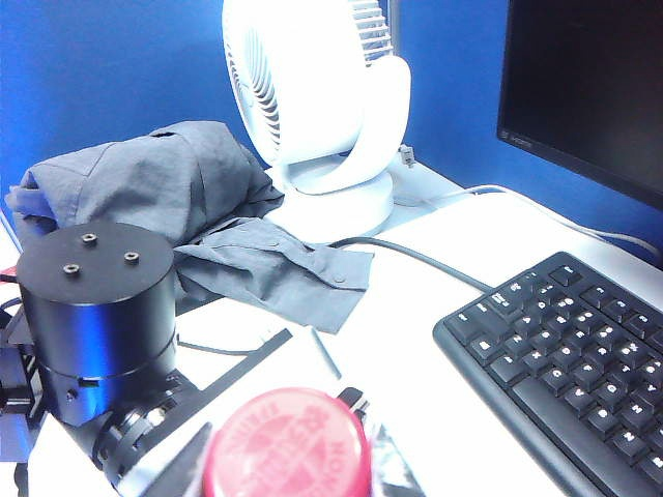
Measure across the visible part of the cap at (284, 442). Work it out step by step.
Real size ≈ 2.9 cm
Edge pixels: (208, 442), (369, 442)
Size in the image = 369 − 208 = 161 px
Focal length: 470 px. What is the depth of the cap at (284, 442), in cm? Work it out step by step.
Depth = focal length × real size ÷ size in the image = 470 × 2.9 ÷ 161 = 8.5 cm
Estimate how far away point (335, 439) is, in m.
0.084
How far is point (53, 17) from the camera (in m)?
0.511
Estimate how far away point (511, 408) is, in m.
0.329
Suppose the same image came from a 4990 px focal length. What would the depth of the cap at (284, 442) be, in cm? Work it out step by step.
Depth = focal length × real size ÷ size in the image = 4990 × 2.9 ÷ 161 = 89.9 cm
